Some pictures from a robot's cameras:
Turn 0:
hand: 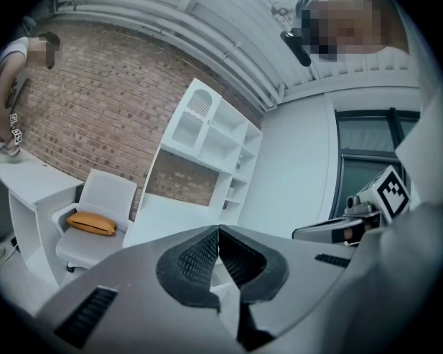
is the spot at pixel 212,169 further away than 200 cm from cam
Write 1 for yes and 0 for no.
0
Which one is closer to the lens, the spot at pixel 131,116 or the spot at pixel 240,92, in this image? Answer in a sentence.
The spot at pixel 131,116 sits closer.
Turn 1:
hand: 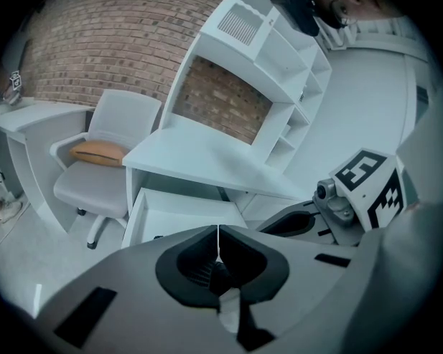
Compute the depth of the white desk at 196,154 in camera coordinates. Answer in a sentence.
The white desk at 196,154 sits about 37.2 cm away.
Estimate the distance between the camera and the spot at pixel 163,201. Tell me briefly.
Approximately 31.7 cm.
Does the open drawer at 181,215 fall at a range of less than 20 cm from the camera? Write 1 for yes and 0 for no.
0
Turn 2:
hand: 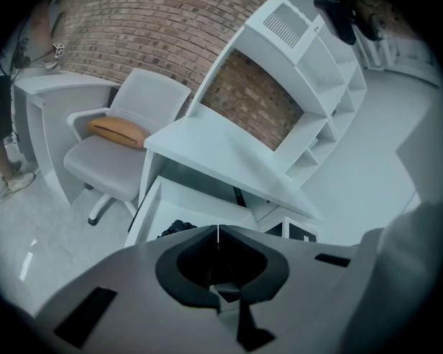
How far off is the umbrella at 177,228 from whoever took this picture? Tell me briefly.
Roughly 18.2 cm from the viewpoint.
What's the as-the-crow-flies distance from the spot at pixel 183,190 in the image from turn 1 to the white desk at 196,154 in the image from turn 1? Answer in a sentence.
They're about 19.1 cm apart.
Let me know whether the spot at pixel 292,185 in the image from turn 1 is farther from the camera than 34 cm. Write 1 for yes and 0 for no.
1
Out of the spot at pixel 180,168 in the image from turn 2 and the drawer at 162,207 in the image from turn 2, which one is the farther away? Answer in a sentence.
The spot at pixel 180,168 in the image from turn 2 lies farther out.
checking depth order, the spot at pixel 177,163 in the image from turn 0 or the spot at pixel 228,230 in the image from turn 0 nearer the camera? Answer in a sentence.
The spot at pixel 228,230 in the image from turn 0 is nearer the lens.
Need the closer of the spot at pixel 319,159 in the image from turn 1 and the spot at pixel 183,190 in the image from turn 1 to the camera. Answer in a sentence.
The closer one is the spot at pixel 183,190 in the image from turn 1.
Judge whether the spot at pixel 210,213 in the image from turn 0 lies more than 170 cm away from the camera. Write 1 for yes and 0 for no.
0
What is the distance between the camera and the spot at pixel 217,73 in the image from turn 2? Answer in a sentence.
Its depth is about 54.4 cm.
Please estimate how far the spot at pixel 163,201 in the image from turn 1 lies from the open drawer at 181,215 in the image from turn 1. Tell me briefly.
Around 8.9 cm.
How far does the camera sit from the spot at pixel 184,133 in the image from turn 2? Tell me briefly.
26.6 cm from the camera.
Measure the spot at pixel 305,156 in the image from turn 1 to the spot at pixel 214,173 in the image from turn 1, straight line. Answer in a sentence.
I get 97.8 cm.
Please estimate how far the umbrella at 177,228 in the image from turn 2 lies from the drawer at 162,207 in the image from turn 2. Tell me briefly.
Somewhere around 14.0 cm.
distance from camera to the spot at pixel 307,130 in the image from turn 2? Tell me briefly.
Approximately 61.9 cm.
